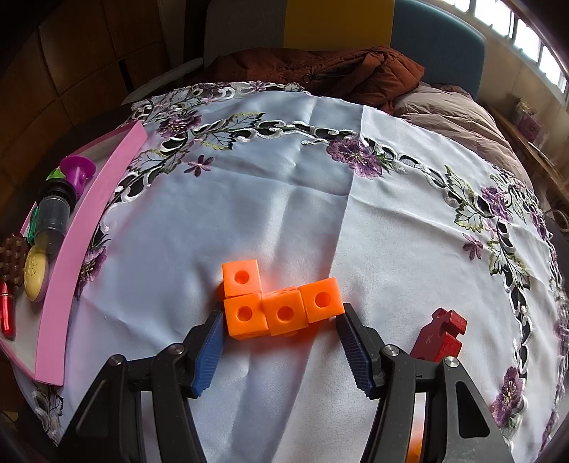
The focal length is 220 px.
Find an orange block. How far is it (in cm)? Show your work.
Location: (320, 296)
Edge pixels: (316, 281), (327, 318)
Size in the image = sqrt((327 - 316)**2 + (318 - 281)**2) = 39 px
Actual size ~ 1.9 cm
Distance from the camera = focal length * actual size / size in the image = 220 * 1.9 / 39 = 10.7 cm
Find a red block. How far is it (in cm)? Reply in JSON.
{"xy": [437, 341], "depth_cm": 8.9}
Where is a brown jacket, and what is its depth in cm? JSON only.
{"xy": [372, 76], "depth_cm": 36.1}
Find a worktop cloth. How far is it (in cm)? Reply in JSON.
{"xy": [307, 185], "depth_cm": 17.1}
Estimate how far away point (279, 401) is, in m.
0.10
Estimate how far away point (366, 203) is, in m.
0.16
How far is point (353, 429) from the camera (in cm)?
8.7
